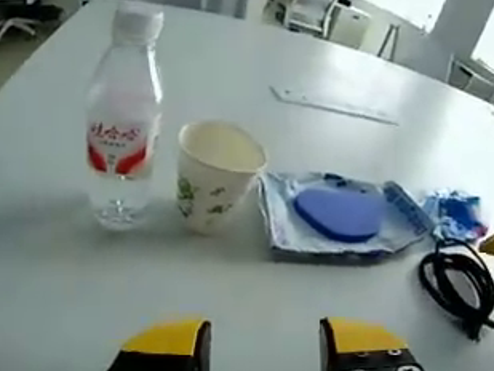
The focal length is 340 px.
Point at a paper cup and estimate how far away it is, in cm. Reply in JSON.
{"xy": [218, 173], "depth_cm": 24.5}
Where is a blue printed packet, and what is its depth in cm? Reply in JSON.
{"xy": [440, 211], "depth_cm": 41.8}
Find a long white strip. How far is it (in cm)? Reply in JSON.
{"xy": [338, 104], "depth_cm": 65.0}
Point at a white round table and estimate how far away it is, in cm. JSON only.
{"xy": [32, 319], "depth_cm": 17.5}
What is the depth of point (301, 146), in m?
0.471
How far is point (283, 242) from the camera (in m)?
0.304
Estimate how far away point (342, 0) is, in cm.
331.1
